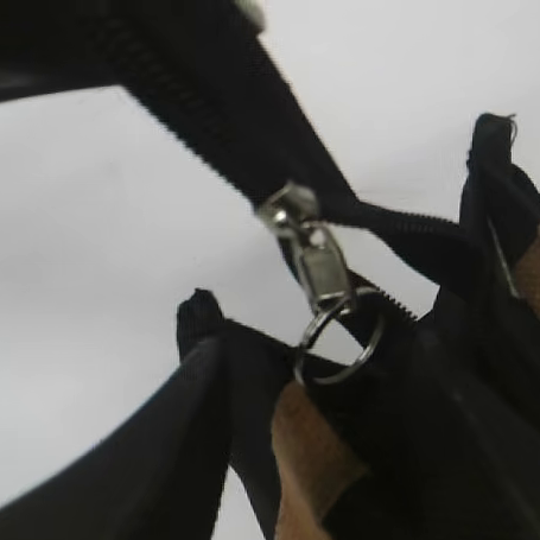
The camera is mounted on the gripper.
The bag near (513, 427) lies at roughly 3.3 inches from the camera.
With respect to the fingers, the bag is located on the right.
